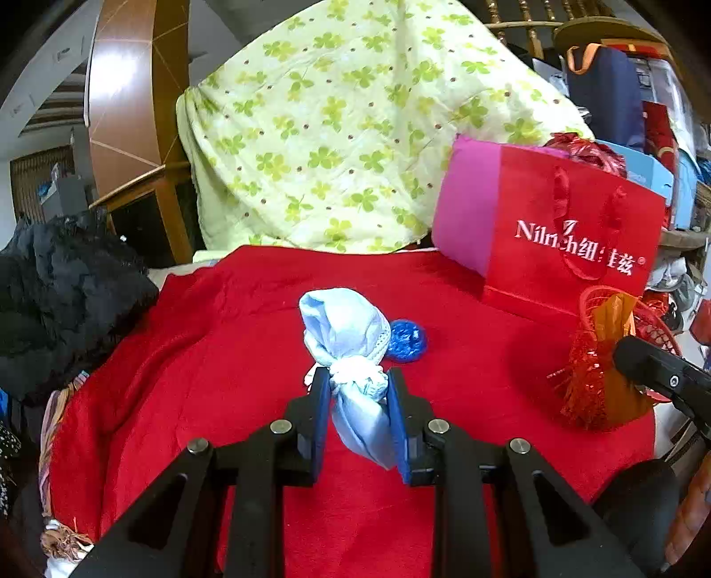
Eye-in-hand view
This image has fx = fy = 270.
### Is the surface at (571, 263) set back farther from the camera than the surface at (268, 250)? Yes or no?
No.

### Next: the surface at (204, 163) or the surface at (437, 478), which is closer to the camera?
That's the surface at (437, 478).

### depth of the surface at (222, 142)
83.2 centimetres or so.

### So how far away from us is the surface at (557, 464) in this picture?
Around 23.8 centimetres.

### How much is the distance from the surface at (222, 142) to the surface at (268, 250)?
Best guess: 54.4 centimetres.

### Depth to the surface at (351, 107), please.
Roughly 85.8 centimetres.

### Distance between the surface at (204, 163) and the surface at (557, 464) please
About 131.4 centimetres apart.

